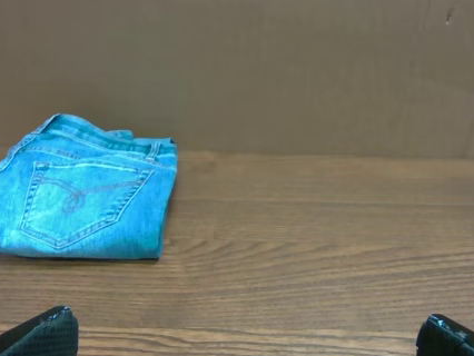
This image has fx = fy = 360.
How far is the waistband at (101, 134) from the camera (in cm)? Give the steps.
Physical size ≈ 19.5 cm
Edge pixels: (46, 121), (176, 152)
Size in the image = √((176 − 46)² + (152 − 121)²) = 134 px
Depth = focal length × physical size / size in the image = 360 × 19.5 / 134 = 52.4 cm
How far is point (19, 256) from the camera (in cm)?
37.2
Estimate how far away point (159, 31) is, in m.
0.521
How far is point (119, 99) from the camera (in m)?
0.575
